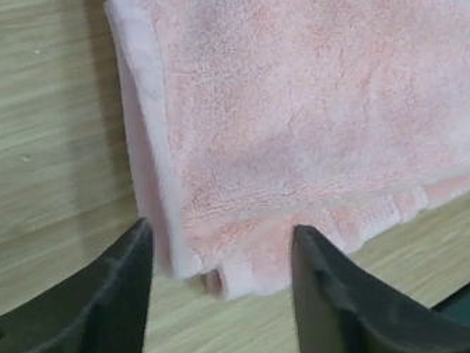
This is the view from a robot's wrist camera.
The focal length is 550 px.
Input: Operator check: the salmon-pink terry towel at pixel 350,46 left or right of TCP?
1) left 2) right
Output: 2
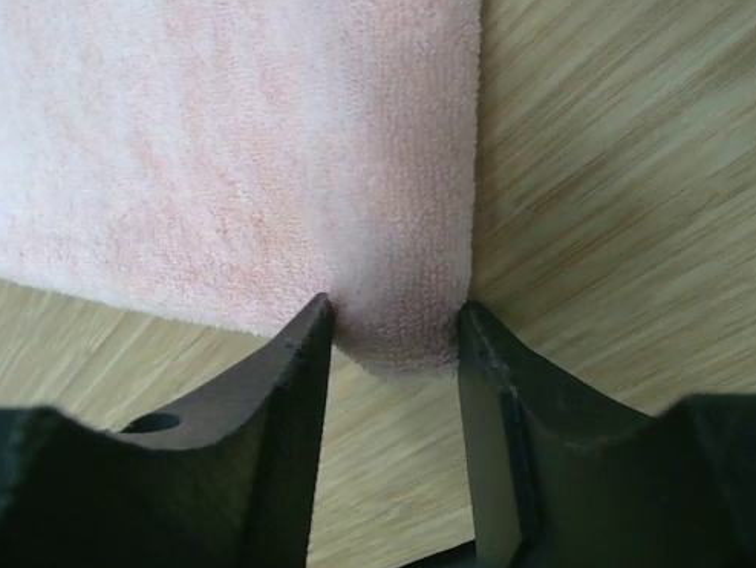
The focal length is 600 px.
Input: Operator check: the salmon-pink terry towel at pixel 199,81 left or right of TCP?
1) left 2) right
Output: 1
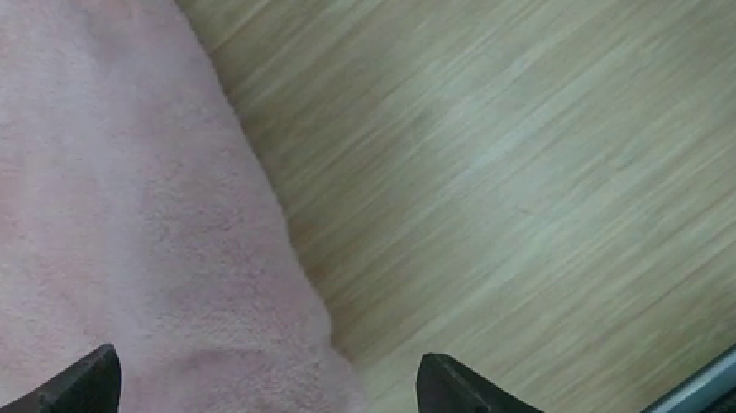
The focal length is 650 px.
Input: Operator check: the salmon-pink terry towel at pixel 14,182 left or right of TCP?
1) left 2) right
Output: 1
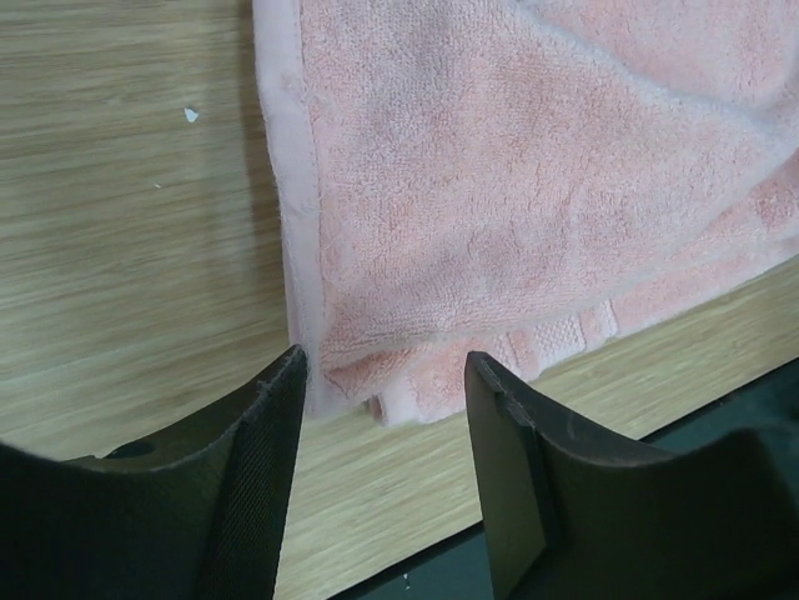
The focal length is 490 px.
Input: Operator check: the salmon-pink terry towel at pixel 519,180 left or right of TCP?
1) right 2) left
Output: 1
